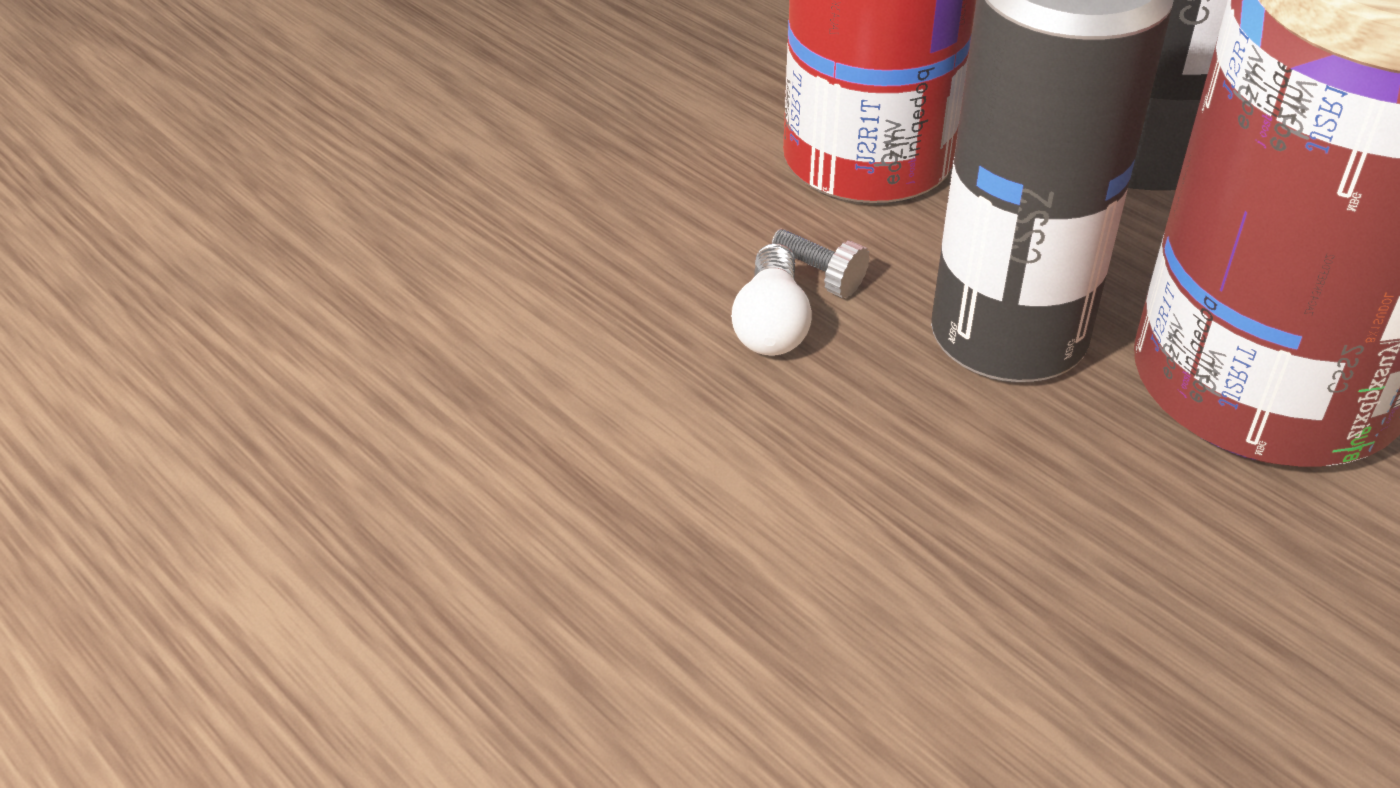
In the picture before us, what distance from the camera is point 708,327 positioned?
49.9 cm

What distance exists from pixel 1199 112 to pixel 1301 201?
4.7cm

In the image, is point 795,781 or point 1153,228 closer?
point 795,781

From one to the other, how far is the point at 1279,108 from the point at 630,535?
0.699ft

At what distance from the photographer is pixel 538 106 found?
0.598 meters

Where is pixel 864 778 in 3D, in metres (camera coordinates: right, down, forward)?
(0.042, 0.098, 0.373)

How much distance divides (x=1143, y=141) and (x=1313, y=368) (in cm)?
15.2

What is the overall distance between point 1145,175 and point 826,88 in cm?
13.1

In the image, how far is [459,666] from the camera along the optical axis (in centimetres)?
39.8

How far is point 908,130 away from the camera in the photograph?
1.713ft

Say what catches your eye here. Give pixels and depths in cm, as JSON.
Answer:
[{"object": "bulb", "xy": [772, 305], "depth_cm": 47.0}]

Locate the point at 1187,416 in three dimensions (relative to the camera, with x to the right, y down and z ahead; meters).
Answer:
(0.151, 0.007, 0.452)

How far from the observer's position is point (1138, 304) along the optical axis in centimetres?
50.7

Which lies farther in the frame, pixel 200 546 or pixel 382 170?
pixel 382 170

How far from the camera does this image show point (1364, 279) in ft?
1.287

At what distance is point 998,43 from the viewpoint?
1.314 feet

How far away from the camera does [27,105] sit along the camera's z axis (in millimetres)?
599

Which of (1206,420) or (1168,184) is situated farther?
(1168,184)
